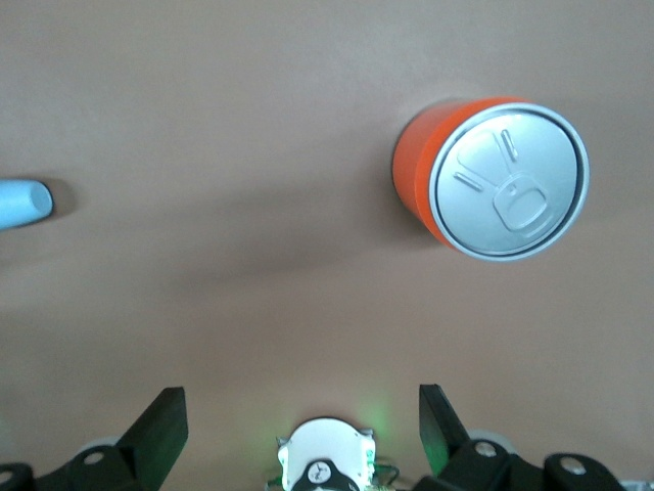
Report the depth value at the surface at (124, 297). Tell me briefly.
Estimated at 67.5 cm.

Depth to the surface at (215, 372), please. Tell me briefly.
72.1 cm.

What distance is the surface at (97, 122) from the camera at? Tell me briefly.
Estimated at 58.5 cm.

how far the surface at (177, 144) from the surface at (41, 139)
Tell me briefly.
It comes to 20.7 cm.

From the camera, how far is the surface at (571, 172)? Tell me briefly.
Close to 40.3 cm.

